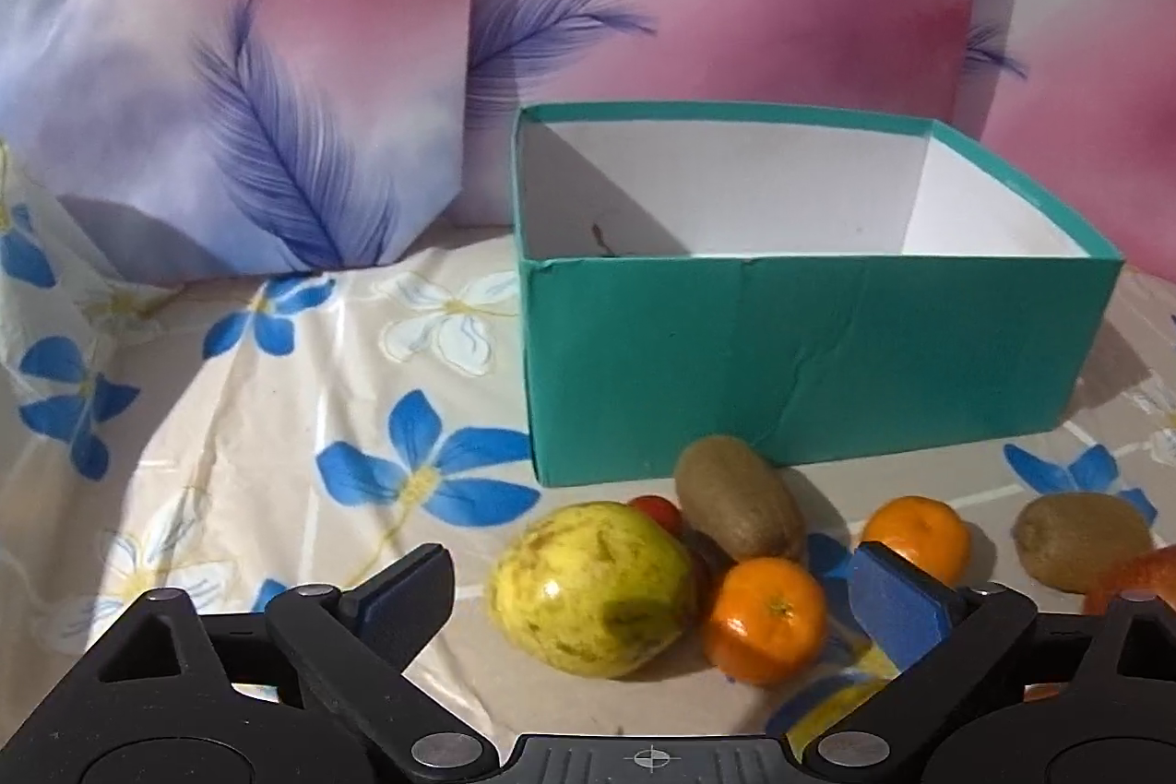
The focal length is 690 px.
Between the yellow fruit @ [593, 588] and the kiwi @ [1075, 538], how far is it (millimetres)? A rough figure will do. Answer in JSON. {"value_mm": 195}
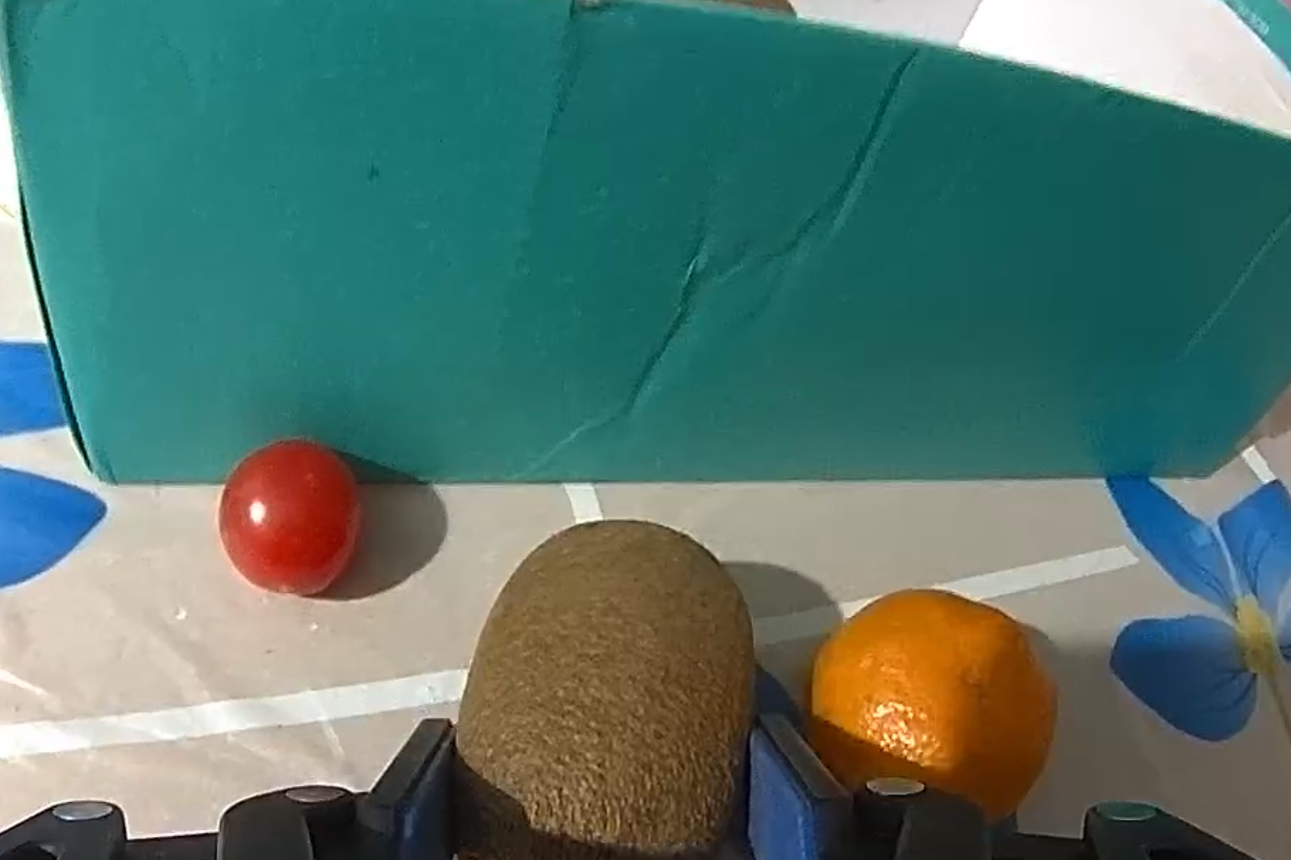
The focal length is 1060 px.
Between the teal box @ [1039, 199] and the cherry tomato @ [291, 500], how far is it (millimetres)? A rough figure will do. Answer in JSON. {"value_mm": 136}
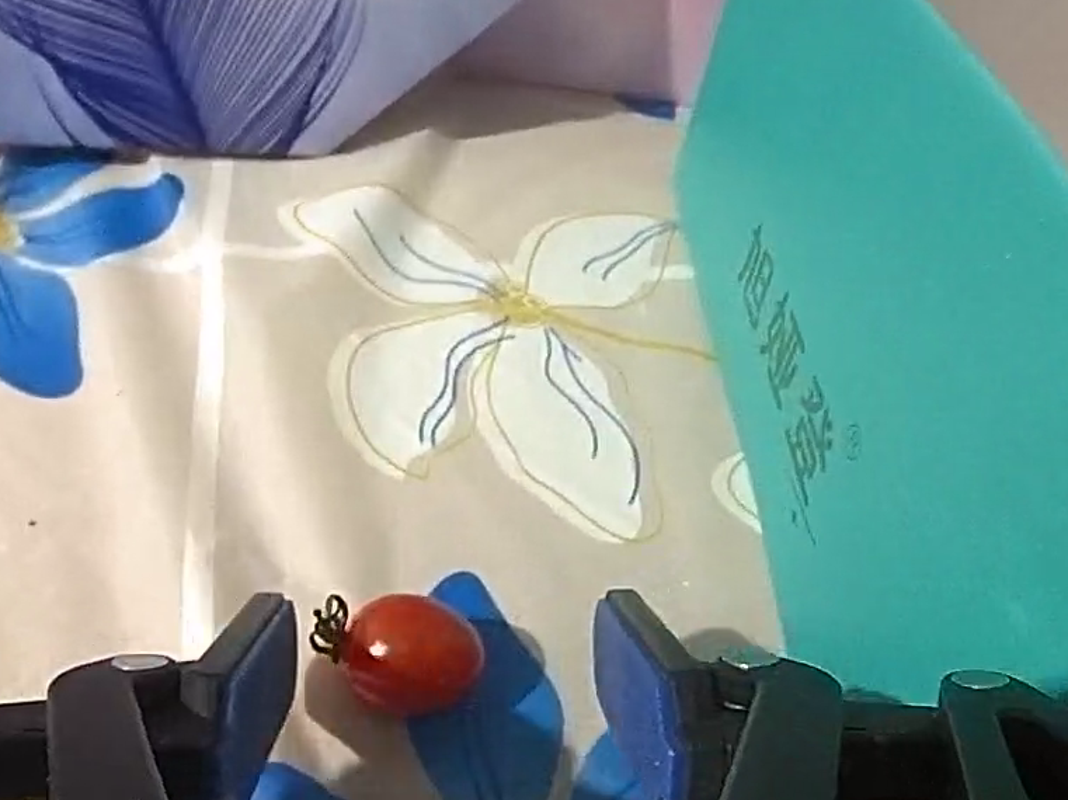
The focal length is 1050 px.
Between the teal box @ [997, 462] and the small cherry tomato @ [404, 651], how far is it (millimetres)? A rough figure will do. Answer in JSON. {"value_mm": 92}
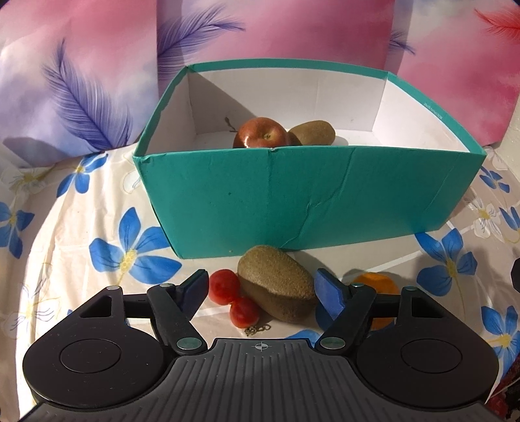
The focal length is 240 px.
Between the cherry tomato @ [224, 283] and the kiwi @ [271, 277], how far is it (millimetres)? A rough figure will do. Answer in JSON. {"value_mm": 35}
